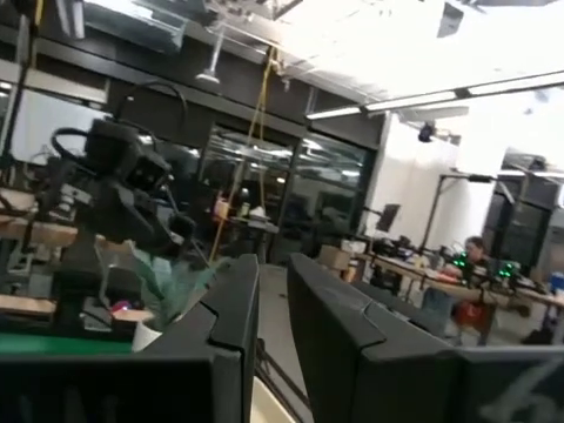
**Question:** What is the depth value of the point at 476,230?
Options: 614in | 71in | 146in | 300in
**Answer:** 146in

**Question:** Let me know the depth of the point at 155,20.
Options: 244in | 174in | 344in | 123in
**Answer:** 123in

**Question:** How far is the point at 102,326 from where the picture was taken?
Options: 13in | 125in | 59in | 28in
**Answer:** 28in

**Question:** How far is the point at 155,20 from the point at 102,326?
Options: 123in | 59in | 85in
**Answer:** 123in

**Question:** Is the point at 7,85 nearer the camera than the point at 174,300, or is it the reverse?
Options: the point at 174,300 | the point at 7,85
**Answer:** the point at 174,300

